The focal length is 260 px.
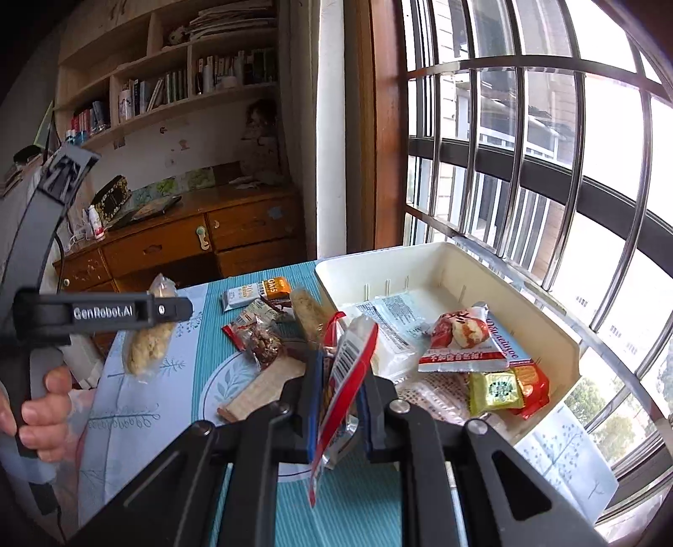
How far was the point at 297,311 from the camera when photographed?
322 millimetres

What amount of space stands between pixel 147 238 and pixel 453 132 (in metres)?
1.041

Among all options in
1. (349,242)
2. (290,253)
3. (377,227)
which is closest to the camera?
(377,227)

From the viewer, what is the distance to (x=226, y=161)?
3.780 feet

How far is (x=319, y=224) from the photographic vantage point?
2.331ft

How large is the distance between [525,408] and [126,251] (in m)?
1.196

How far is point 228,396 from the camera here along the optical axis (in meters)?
0.280

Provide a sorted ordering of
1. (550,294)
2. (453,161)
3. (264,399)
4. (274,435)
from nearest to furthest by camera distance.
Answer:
(274,435)
(264,399)
(550,294)
(453,161)

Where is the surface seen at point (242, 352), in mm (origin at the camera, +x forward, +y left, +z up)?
(342, 135, -90)

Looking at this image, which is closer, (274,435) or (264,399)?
(274,435)

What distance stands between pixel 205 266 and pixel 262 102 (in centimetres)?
85.9

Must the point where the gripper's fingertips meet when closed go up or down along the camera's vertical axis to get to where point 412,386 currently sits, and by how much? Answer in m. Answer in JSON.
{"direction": "down", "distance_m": 0.064}

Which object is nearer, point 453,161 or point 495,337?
point 495,337

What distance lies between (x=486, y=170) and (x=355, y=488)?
1.811ft

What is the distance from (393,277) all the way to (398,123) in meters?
0.459

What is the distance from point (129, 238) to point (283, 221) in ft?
2.029

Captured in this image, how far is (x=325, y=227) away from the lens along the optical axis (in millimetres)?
737

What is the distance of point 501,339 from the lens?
0.280 m

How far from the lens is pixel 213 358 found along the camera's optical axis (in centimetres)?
33.1

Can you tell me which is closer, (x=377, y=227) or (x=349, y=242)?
(x=377, y=227)

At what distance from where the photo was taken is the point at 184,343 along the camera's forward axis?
0.355m

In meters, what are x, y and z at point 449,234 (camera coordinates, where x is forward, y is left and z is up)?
(0.543, -0.260, 0.128)

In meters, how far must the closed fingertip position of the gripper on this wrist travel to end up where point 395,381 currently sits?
0.156

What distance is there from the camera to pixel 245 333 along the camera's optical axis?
0.348 metres

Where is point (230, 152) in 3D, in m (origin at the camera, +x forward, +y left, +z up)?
(1.132, 0.562, 0.719)

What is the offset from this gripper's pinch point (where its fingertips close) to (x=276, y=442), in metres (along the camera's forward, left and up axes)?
(-0.066, 0.018, -0.007)

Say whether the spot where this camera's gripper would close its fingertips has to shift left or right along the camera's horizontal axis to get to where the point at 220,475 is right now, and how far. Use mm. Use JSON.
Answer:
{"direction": "left", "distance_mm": 36}
